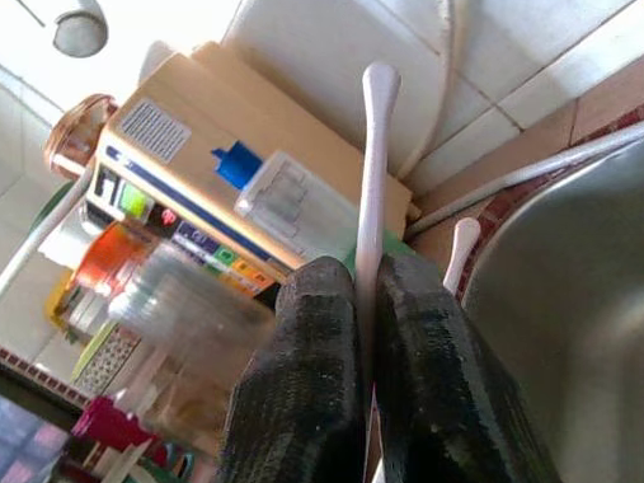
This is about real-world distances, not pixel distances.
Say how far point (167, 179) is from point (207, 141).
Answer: Just about 47 millimeters.
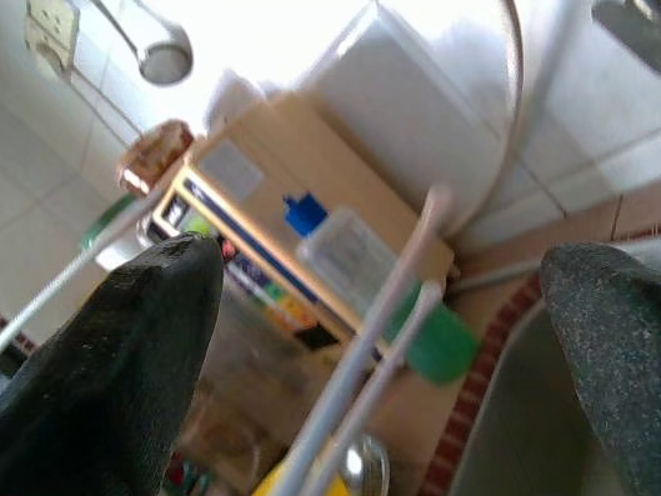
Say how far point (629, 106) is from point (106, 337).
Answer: Just about 414 millimeters.
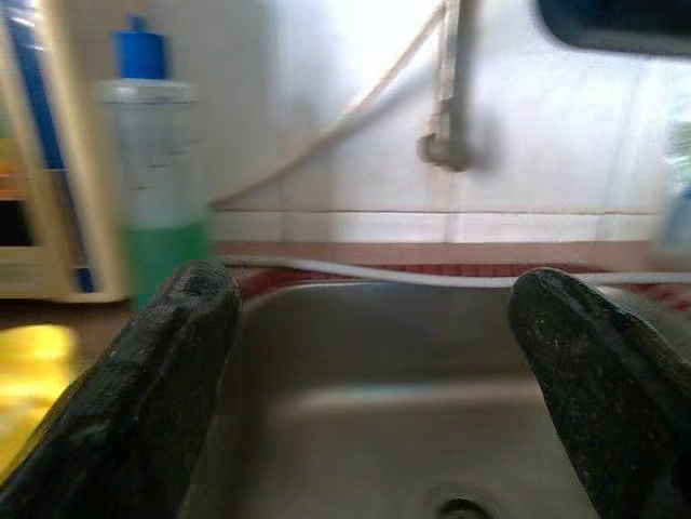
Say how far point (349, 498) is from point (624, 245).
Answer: Just about 406 millimeters.
